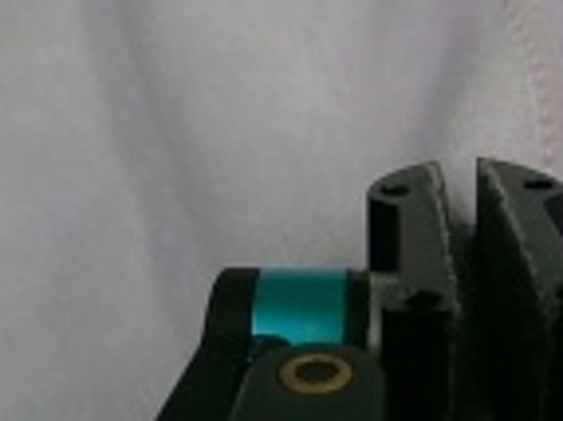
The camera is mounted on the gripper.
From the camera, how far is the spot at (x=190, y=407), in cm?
7.6
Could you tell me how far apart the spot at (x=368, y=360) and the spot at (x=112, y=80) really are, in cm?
12.0
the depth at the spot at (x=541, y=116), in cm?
12.9
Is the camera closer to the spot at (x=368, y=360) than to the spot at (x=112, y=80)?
yes
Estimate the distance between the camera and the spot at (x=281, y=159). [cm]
14.6
